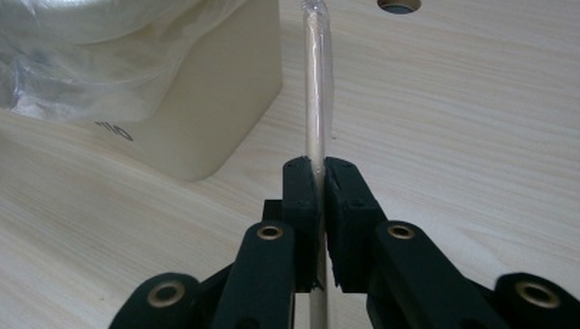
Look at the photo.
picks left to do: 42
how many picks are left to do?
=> 42 picks
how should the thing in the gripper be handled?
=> hold it gently but steadily, since it's thin and could bend or snap.
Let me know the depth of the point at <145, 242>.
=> Around 21.7 centimeters.
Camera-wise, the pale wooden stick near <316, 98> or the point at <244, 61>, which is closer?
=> The pale wooden stick near <316, 98>.
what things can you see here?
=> black gripper, thin pale stick in clear plastic, cream container with clear plastic over it, light wood-grain surface
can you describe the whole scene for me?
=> a black gripper is holding a thin, pale stick that has clear plastic around it. behind it on the left is a cream container with clear plastic over the top. everything is above a light wood-grain surface with a round hole near the top.
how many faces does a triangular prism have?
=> five faces
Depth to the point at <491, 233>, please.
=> Around 20.5 centimeters.
